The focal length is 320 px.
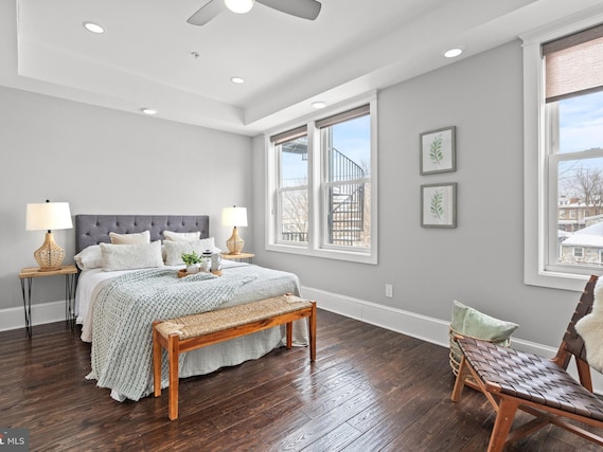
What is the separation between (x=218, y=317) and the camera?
2.27m

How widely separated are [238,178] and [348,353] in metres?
3.31

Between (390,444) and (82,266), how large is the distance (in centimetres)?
334

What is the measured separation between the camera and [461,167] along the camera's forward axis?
111 inches

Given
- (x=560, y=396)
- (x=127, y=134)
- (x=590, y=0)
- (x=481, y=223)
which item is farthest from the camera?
(x=127, y=134)

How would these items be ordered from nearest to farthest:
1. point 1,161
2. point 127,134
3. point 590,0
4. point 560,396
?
1. point 560,396
2. point 590,0
3. point 1,161
4. point 127,134

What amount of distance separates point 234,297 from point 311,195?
6.83ft

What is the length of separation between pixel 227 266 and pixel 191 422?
1.78 meters

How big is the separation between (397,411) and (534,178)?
1921 mm

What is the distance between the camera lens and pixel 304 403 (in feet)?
6.66

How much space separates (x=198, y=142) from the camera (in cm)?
464

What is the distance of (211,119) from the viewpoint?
4.34 m

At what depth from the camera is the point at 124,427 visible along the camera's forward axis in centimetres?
177

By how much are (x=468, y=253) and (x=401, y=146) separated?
1.22m

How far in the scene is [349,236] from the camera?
4.03 m

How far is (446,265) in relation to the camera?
2948 millimetres

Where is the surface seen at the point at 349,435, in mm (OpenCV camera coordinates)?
(258, 1143, 1749)

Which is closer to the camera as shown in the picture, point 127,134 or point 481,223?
point 481,223

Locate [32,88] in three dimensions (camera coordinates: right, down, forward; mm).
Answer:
(-2804, -1434, 3270)

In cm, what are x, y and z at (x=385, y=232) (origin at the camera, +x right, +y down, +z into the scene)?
(89, 7, 342)

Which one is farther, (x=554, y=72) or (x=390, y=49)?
(x=390, y=49)

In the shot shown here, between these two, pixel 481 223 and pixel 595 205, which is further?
pixel 481 223

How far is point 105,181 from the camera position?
384cm
